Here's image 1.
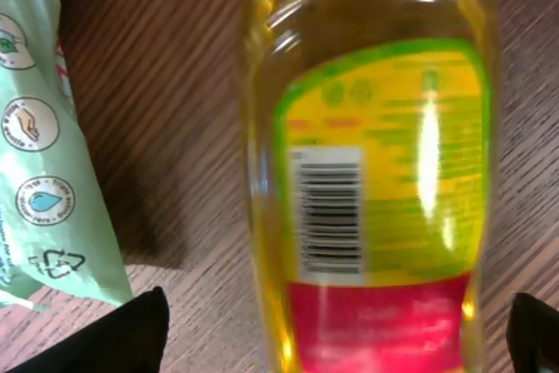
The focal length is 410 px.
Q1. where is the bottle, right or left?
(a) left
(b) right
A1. (b)

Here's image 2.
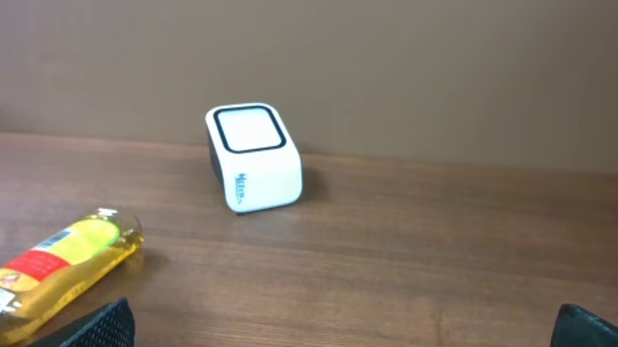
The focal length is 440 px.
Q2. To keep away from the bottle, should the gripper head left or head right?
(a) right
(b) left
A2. (a)

